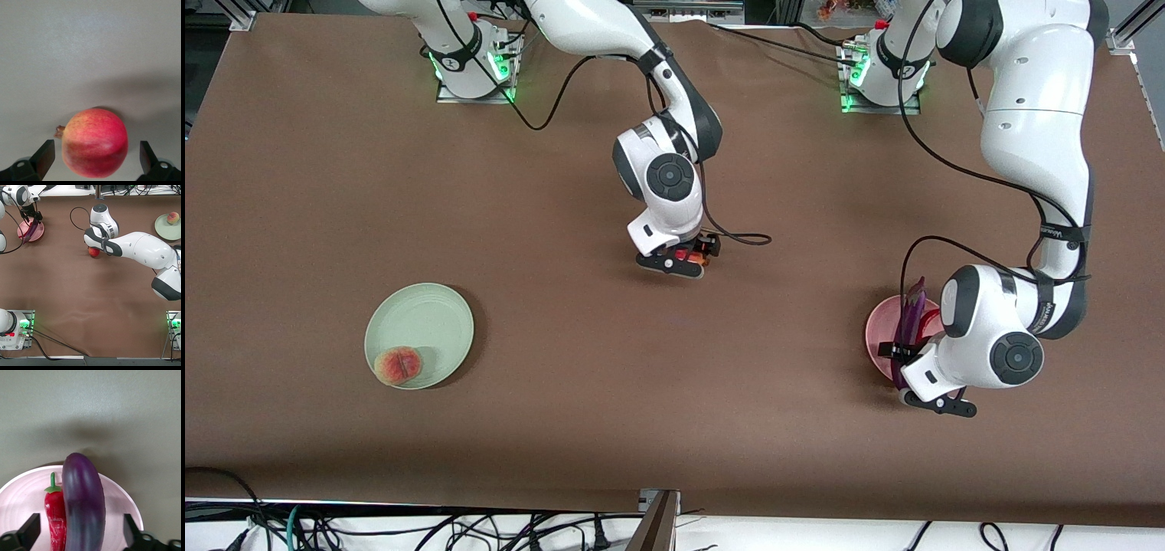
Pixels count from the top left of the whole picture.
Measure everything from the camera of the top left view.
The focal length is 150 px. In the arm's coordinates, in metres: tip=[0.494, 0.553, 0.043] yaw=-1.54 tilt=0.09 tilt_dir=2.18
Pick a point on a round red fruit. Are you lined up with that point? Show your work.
Round red fruit: at (95, 143)
Where the gripper would land: (98, 144)
Offset right in the image ≈ 0.000 m
Offset up in the image ≈ 0.012 m
Image right, in the arm's axes = (cos(yaw), sin(yaw)) = (cos(-1.54), sin(-1.54)) = (0.031, -1.000)
Image up, in the arm's axes = (-sin(yaw), cos(yaw)) = (1.000, 0.031)
Move = offset right × image right + offset up × image up = 0.000 × (0.031, -1.000) + 0.012 × (1.000, 0.031) = (0.012, 0.000) m
Goal = tip + move = (0.494, 0.553) + (0.012, 0.000) = (0.506, 0.553) m
Length of the move = √(0.012² + 0.000²) = 0.012 m
Lined up (within 0.02 m)? 0.012 < 0.02, so yes
